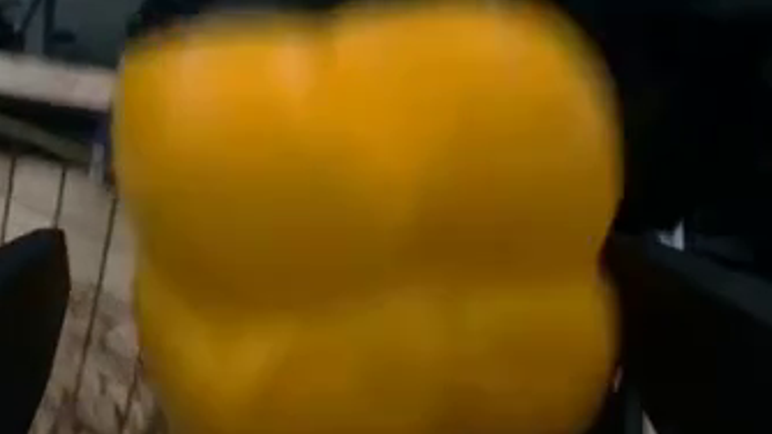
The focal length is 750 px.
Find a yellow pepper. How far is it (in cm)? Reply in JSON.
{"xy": [368, 148], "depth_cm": 8.3}
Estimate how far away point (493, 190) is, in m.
0.09
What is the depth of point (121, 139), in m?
0.09
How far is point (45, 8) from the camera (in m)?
2.43
